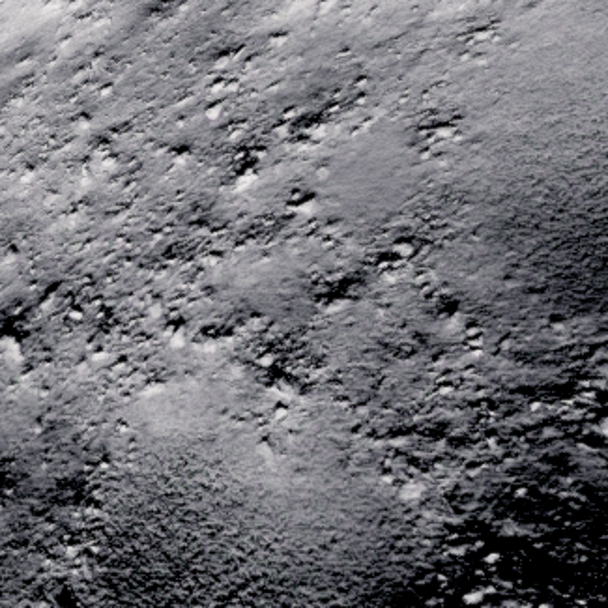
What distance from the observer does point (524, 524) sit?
4.22 ft

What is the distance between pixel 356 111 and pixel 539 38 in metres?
0.54

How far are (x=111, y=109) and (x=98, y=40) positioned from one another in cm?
64

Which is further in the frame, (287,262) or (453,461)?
(287,262)

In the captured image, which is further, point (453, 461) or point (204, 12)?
point (204, 12)

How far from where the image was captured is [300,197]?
1.88 meters

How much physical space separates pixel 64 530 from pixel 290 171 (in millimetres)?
1283

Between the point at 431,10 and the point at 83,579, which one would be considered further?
the point at 431,10

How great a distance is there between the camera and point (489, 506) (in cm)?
132

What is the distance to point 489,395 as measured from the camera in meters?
1.42

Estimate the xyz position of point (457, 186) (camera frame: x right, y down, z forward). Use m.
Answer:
(0.40, -0.32, 1.69)

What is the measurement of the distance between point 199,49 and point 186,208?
88 centimetres

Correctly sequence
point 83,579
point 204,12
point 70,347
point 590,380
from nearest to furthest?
point 590,380 < point 83,579 < point 70,347 < point 204,12

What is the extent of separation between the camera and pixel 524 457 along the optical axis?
1337 millimetres

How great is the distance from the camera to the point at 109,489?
166 cm

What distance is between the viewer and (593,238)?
1.49 m

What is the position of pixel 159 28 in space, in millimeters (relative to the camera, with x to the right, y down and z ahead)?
(-693, -1319, 2699)

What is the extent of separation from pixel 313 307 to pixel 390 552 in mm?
630

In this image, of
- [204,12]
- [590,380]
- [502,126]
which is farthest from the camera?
[204,12]

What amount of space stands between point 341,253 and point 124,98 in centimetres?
146

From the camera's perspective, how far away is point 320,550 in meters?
1.39

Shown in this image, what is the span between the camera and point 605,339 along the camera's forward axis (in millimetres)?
1384

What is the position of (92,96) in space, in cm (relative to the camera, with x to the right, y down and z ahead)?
(-101, -100, 267)
